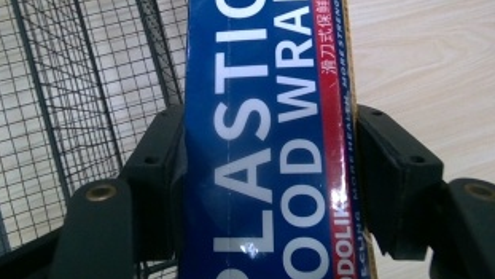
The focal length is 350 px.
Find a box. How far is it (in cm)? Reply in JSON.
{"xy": [277, 238], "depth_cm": 7.8}
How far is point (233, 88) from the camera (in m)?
0.090
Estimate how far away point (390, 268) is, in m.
0.369
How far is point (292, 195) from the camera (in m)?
0.080
